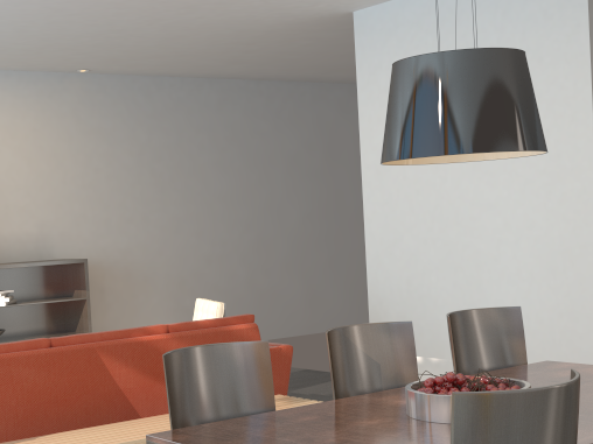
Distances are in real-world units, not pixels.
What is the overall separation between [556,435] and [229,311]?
9.62m

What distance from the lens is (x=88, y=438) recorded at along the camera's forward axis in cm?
522

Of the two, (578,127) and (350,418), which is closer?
(350,418)

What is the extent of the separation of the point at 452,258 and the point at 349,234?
17.5 feet

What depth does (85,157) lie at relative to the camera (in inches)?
435

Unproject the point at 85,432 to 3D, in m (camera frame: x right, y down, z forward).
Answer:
(-1.12, 1.12, 5.40)

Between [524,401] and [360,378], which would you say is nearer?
[524,401]

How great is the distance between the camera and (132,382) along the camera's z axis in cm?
585

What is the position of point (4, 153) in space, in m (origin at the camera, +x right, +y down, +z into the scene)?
(-3.00, -0.71, 10.46)

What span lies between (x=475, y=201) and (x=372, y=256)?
120 centimetres

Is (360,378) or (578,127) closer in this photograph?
(360,378)

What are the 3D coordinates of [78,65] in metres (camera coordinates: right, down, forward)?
(-2.24, -1.61, 10.56)

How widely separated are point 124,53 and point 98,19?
65.3 inches

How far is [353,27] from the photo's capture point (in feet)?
31.3

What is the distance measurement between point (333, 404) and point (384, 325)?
0.60 meters

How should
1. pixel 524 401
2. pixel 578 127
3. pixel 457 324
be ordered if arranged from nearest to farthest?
1. pixel 524 401
2. pixel 457 324
3. pixel 578 127

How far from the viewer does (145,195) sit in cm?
1151

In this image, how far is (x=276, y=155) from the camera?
41.7 feet

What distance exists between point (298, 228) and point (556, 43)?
19.7ft

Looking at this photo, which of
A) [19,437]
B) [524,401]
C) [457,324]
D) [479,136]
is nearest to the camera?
[524,401]

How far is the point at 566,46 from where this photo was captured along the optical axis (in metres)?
7.23

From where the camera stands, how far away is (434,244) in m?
8.23

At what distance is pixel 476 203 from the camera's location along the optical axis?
789cm
